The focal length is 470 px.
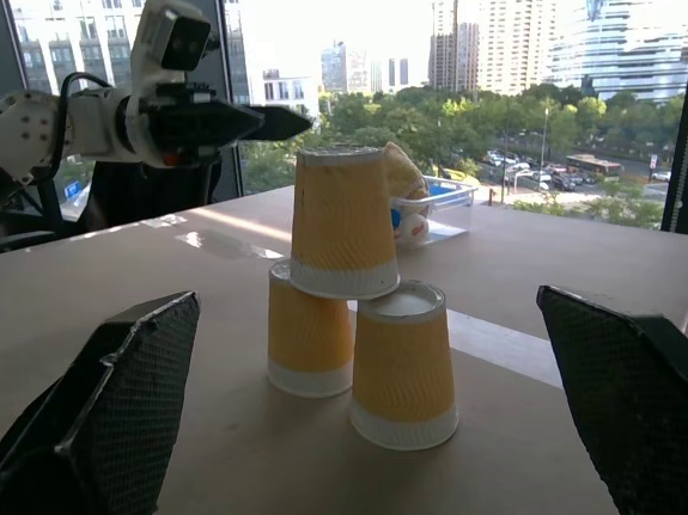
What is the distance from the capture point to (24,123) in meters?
0.35

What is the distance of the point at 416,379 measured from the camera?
0.27 m

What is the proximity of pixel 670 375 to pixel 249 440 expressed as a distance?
26.7 cm

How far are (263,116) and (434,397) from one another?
24.3cm

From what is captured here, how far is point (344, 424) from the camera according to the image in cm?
30.2

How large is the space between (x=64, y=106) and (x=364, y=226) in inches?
10.29

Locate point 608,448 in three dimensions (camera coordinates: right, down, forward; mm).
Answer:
(43, 31, 79)

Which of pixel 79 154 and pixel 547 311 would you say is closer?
pixel 547 311

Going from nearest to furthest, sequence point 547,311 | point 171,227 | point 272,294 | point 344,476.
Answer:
point 547,311 < point 344,476 < point 272,294 < point 171,227

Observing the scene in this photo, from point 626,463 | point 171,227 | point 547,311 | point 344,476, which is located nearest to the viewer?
point 626,463

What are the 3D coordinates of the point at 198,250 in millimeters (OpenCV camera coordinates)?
(-201, -9, 649)

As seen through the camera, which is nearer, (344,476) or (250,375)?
(344,476)

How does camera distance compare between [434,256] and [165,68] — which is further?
[434,256]

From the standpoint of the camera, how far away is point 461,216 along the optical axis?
2.134 feet

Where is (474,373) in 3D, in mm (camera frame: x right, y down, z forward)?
(93, 83, 347)

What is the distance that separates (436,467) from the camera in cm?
26.4

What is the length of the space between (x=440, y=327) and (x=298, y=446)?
0.363ft

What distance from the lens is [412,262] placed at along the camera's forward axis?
566 millimetres

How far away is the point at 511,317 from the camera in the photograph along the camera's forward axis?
16.65 inches

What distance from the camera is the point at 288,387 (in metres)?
0.33

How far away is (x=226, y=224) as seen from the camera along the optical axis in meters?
0.77

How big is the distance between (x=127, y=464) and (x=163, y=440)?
0.01 meters

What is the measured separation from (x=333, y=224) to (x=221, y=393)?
0.510 feet
